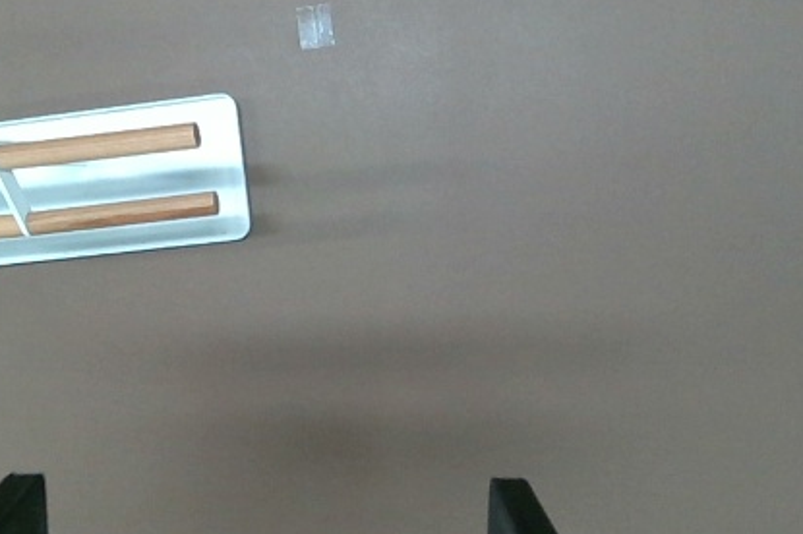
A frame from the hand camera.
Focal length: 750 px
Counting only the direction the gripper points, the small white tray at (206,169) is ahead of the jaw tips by 38.6 cm.
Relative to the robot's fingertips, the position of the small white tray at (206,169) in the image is higher.
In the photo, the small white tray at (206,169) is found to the left of the gripper.
